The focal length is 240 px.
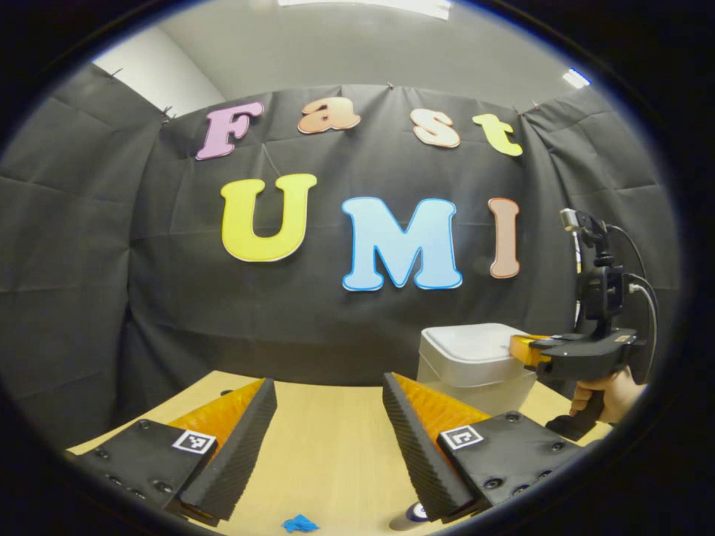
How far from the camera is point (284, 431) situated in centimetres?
43.5

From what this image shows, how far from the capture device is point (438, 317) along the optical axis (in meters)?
0.77

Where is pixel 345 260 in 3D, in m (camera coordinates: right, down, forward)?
(-0.039, -0.026, 0.762)

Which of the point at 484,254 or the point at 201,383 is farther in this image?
the point at 484,254

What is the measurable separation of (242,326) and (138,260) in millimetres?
593

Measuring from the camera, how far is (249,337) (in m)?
0.72

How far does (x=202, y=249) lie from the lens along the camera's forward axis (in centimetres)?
72.3

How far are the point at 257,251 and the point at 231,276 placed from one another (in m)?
0.14

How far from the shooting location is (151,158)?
2.328 feet

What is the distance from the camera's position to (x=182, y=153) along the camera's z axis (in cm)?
72.9

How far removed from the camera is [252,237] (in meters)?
0.74

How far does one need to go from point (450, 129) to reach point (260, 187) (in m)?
0.84

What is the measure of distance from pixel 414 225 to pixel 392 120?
0.53 m

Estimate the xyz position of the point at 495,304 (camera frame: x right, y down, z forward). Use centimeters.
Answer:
(52.4, 14.5, 77.8)

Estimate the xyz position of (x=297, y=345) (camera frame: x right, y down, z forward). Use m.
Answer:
(-0.194, 0.293, 0.738)

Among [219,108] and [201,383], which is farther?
[219,108]

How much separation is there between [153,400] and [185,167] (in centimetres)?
128.9

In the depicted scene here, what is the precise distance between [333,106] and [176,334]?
1.26 metres

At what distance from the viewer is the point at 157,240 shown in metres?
0.70

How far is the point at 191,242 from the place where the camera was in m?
0.72
